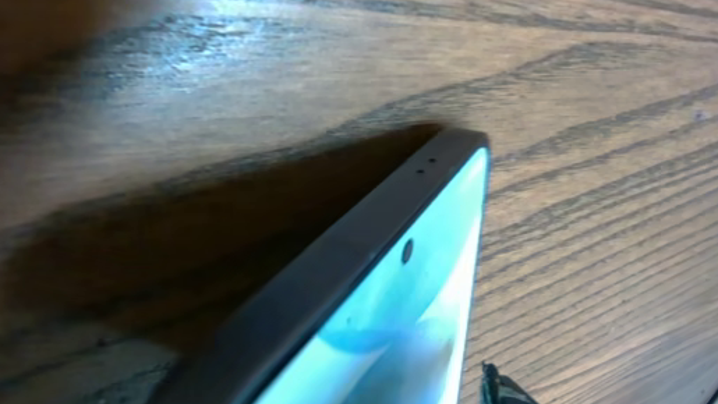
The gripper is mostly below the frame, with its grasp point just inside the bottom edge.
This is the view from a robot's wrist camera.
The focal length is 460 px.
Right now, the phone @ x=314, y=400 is 0.040 m from the gripper tips.
